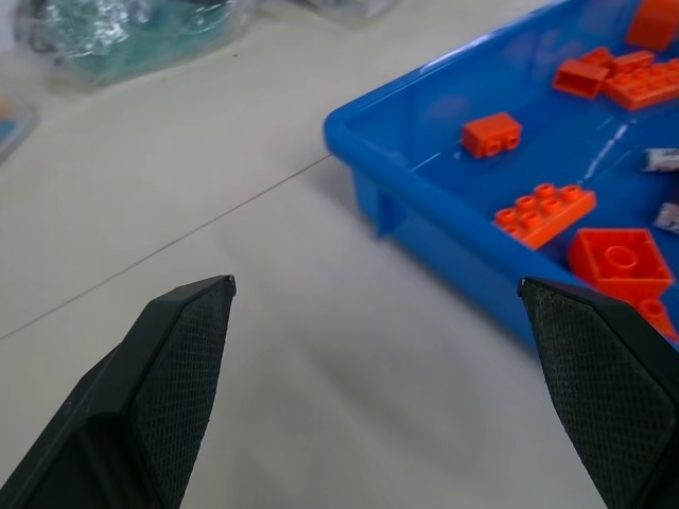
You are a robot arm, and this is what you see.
Guess how far pixel column 213, row 42 is from the lens.
=> roughly 44.4 centimetres
Give me the depth of pixel column 87, row 32.
=> roughly 38.3 centimetres
Where along the depth axis is pixel column 139, row 414, counting from the camera?
=> roughly 5.8 centimetres
Tell me the distance from the viewpoint to pixel column 140, row 356.
=> roughly 6.4 centimetres
how far between pixel column 193, row 31 and pixel column 87, row 32
=> roughly 9.8 centimetres
From the camera, how far is pixel column 193, row 31?
=> roughly 42.6 centimetres
